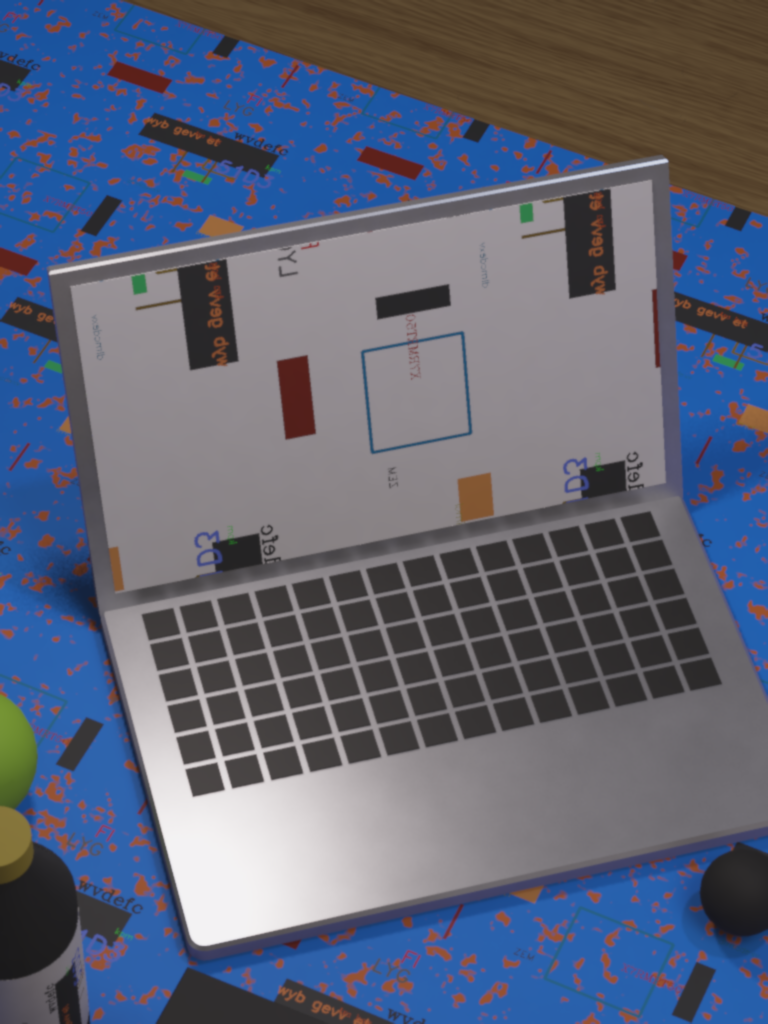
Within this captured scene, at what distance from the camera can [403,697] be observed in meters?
1.539

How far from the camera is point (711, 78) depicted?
277.8 cm

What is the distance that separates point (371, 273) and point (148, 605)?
0.201 meters

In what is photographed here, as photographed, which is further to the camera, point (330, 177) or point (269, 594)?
point (330, 177)

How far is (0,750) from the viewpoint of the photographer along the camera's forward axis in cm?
146.3

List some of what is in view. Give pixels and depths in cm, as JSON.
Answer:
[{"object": "laptop", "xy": [407, 555], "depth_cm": 159.4}]

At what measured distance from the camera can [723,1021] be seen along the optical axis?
1442 millimetres

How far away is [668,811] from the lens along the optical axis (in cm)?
150.0

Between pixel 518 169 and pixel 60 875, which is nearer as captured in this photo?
pixel 60 875

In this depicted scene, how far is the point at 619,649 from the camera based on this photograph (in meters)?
1.558

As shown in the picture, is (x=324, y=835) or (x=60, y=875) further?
(x=324, y=835)

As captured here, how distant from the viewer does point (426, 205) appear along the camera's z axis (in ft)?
4.956

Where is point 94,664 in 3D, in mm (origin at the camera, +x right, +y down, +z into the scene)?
(-142, 75, 1563)

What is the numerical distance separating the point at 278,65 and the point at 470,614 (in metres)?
0.419

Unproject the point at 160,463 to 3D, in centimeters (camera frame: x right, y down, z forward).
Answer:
(-10.8, -2.3, 153.8)

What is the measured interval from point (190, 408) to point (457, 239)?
5.95 inches

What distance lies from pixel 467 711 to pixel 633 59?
136.3 cm

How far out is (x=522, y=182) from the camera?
1.522 meters
